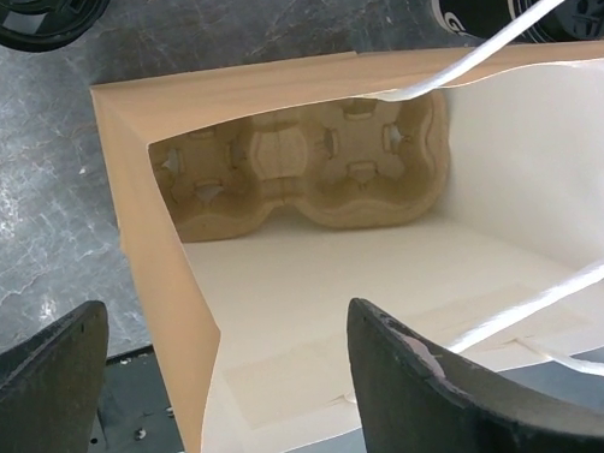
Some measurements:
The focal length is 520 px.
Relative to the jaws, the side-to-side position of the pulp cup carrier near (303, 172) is 5.2 cm to the right.
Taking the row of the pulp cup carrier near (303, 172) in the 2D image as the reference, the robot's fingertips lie below it.
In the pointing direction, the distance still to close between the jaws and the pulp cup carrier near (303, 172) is 18.1 cm.
